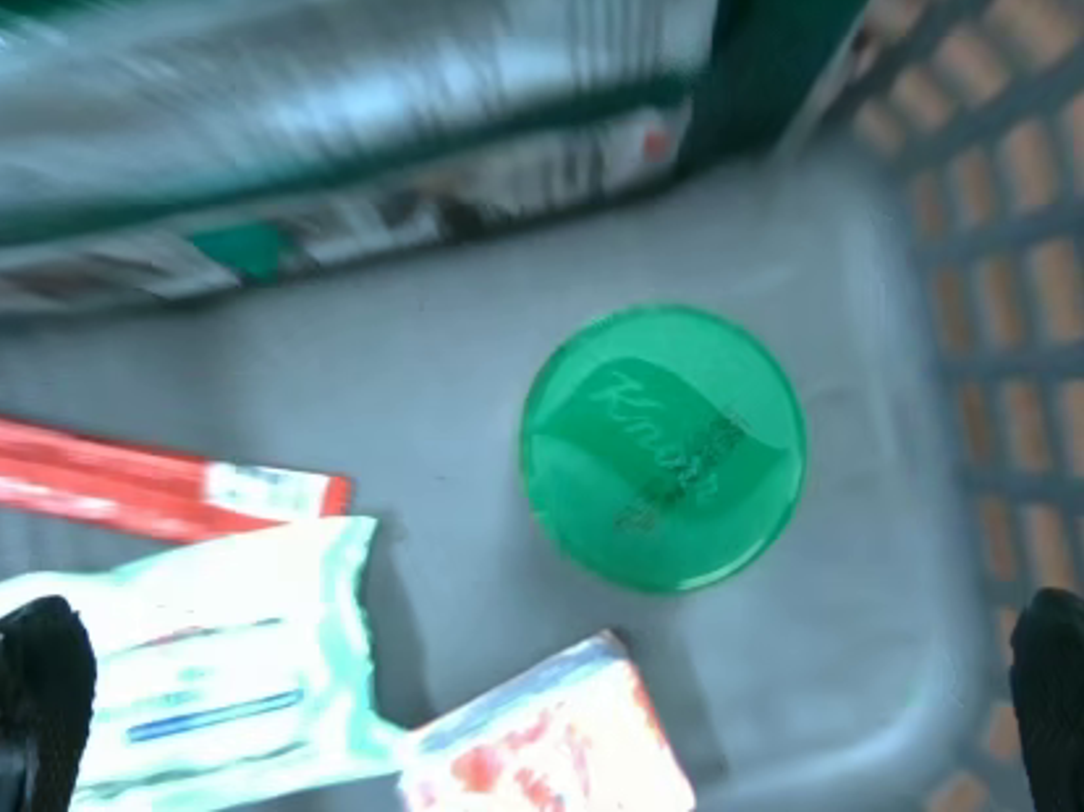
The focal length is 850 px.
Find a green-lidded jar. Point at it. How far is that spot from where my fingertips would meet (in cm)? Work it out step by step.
Where the fingertips would meet: at (564, 643), depth: about 9.5 cm
Green-lidded jar: at (661, 436), depth: about 18.8 cm
Forward = object depth - fingertip depth = 18.8 - 9.5 = 9.3 cm
Right of the fingertips: about 2.0 cm
Down from the fingertips: about -1.3 cm
Total distance = sqrt(forward^2 + right^2 + down^2) = sqrt(9.3^2 + 2.0^2 + (-1.3)^2) = 9.6 cm
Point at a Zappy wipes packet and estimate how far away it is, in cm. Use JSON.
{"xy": [236, 721], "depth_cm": 24.5}
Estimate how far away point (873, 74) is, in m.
0.23
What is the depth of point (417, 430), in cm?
26.6
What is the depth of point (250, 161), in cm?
18.2
